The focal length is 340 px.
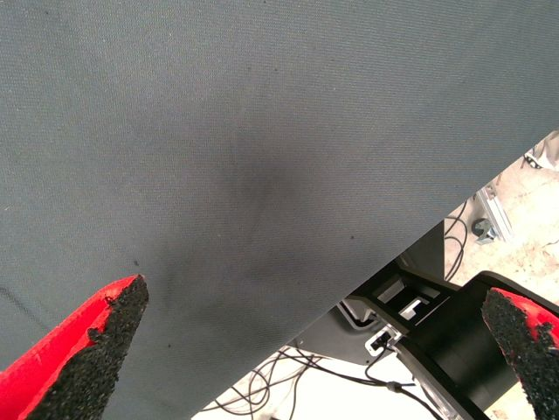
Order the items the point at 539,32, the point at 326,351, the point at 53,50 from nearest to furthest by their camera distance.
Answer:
the point at 53,50
the point at 539,32
the point at 326,351

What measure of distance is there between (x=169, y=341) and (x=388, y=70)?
0.166 meters

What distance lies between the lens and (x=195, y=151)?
0.481 ft

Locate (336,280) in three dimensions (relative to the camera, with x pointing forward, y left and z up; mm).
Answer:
(178, -27, -35)

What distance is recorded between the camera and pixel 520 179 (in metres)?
1.238

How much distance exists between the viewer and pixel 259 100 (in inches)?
5.85

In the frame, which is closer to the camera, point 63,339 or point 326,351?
point 63,339

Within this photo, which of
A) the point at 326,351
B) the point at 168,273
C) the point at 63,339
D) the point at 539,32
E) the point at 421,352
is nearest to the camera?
the point at 63,339

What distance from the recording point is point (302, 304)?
17.6 centimetres

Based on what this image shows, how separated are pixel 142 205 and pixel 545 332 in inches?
5.60

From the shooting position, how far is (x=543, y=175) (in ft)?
4.140

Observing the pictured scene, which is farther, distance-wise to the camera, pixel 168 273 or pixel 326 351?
pixel 326 351

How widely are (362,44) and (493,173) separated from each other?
104 millimetres

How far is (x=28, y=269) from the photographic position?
14.0 centimetres

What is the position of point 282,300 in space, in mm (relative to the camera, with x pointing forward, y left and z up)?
(173, 1, -44)

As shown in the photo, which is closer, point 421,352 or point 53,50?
point 53,50

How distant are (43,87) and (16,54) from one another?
1.3 centimetres

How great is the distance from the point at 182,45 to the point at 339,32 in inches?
2.70

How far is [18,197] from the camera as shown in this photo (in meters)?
0.133

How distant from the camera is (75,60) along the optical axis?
128 millimetres

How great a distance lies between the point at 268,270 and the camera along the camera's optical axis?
0.550ft

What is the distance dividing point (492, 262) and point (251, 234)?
4.598 ft

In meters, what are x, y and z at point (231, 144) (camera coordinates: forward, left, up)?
(0.150, 0.024, 0.030)
